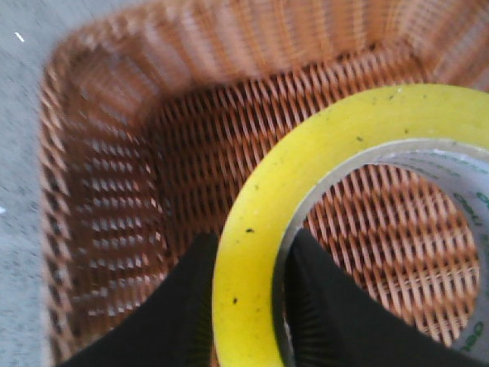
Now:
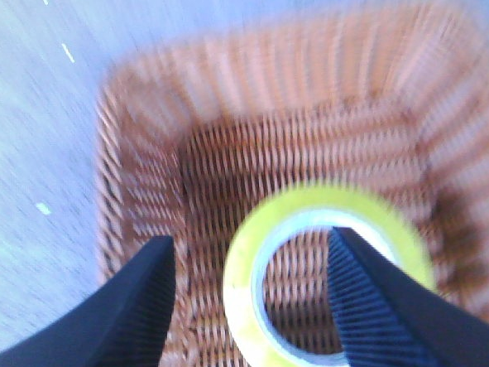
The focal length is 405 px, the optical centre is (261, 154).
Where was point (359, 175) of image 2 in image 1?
hidden
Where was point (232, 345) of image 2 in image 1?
hidden
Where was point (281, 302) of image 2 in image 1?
hidden
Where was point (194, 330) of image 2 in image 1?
hidden
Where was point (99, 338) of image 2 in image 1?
on the gripper
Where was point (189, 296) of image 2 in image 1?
hidden
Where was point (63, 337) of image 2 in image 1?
on the gripper
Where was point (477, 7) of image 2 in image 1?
out of view
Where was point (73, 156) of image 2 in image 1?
[31, 146]
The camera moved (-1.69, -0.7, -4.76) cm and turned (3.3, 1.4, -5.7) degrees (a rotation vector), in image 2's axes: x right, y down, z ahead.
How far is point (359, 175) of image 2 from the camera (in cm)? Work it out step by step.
In image 1: hidden, so can't triangulate
Depth ~ 29.7 cm
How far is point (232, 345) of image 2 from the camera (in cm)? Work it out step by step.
In image 1: hidden, so can't triangulate
Depth ~ 27.3 cm
